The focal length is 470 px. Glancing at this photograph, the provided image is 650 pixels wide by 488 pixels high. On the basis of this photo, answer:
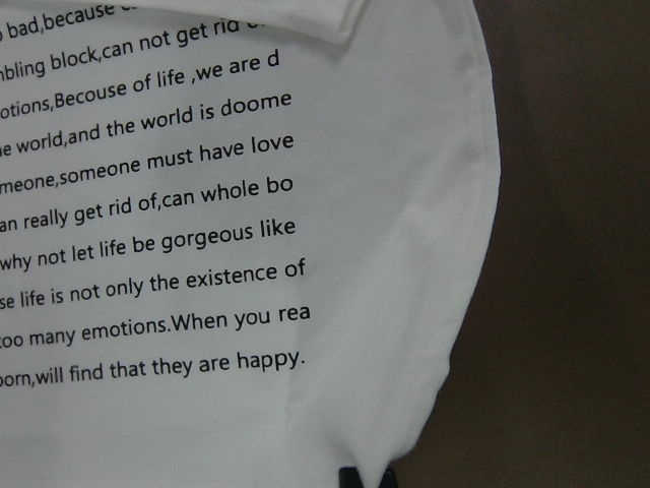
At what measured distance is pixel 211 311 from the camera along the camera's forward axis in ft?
0.814

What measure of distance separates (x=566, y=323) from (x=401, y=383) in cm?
8.7

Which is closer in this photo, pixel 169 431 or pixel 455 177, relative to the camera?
pixel 455 177

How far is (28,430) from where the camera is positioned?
0.265m

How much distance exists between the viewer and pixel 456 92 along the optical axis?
0.752ft

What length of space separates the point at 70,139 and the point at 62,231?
5.3 cm

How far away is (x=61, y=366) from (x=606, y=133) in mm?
308

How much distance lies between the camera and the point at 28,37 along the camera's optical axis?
0.912ft

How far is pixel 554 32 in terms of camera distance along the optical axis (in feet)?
0.743

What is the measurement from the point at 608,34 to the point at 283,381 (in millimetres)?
231

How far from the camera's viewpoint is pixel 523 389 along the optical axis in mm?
222

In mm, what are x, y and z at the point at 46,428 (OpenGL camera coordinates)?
(-157, -105, -263)

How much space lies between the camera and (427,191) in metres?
0.229

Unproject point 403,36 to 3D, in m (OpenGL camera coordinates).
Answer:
(0.039, 0.104, -0.236)

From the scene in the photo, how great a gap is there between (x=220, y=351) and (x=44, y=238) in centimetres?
12.4

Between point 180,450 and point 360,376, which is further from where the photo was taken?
point 180,450

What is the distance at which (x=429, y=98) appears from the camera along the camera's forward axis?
0.761 ft

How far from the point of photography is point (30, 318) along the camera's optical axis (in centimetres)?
26.9

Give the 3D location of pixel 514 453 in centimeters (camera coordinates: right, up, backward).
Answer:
(8.9, -10.0, -22.2)

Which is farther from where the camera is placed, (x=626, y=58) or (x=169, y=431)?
(x=169, y=431)

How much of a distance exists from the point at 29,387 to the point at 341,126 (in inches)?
8.98
